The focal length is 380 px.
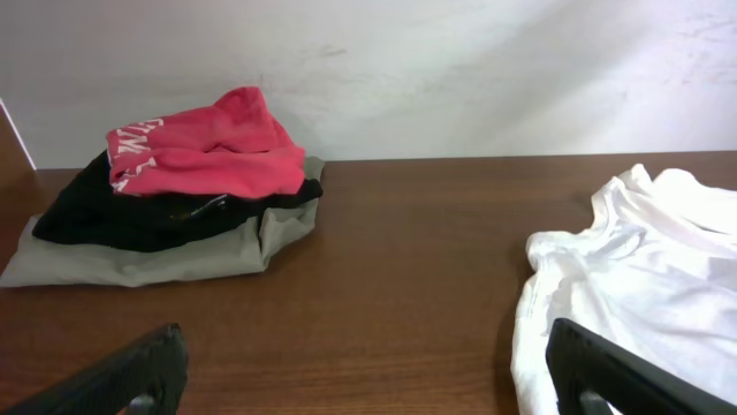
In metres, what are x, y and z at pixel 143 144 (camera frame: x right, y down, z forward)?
(-0.269, -0.075, 0.439)

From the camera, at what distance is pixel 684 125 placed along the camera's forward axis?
0.607 meters

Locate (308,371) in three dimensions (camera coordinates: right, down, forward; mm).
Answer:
(-47, 122, 279)

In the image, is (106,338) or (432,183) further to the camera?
(432,183)

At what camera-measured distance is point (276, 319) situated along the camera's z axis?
0.324 metres

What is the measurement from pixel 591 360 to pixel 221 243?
1.194ft

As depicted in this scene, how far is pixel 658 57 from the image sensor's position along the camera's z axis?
1.828 feet

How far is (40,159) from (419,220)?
2.127 ft

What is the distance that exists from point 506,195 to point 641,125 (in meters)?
0.302

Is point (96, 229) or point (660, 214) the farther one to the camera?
point (660, 214)

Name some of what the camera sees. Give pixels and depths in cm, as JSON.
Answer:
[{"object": "black garment", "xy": [115, 225], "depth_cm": 38.6}, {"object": "olive-grey garment", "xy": [151, 264], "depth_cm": 36.9}, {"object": "red printed garment", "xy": [203, 156], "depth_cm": 41.0}]

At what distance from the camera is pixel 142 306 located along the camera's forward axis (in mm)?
342

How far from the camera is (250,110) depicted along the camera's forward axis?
47.1cm

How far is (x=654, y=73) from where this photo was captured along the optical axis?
22.36 inches

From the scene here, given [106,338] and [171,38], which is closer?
[106,338]

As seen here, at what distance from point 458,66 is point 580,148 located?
0.256 m

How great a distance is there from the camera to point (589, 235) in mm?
417

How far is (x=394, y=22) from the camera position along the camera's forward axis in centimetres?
53.1
